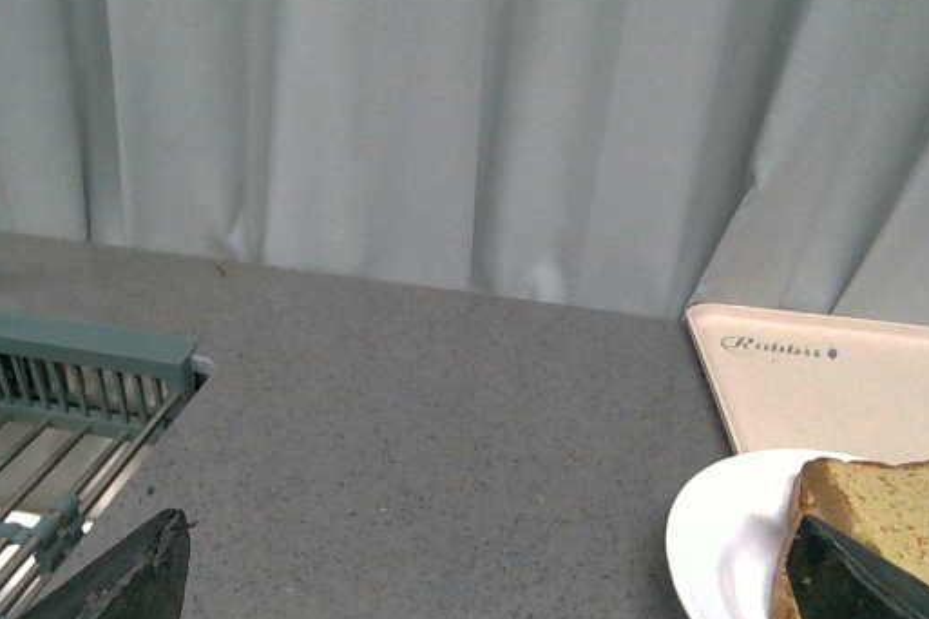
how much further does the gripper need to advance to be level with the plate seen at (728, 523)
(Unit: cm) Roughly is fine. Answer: 24 centimeters
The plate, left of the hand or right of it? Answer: Right
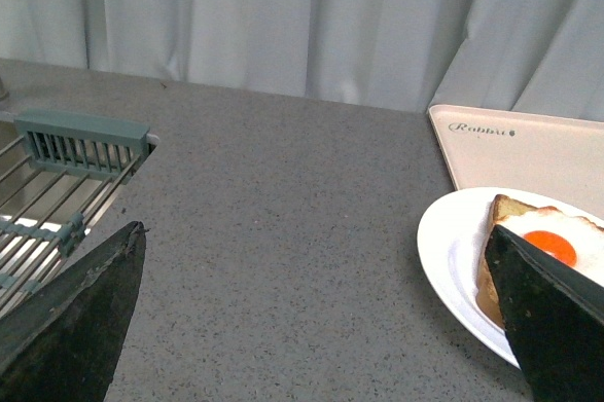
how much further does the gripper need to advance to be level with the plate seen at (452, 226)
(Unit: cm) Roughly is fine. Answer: 24 centimeters
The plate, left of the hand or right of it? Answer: Right
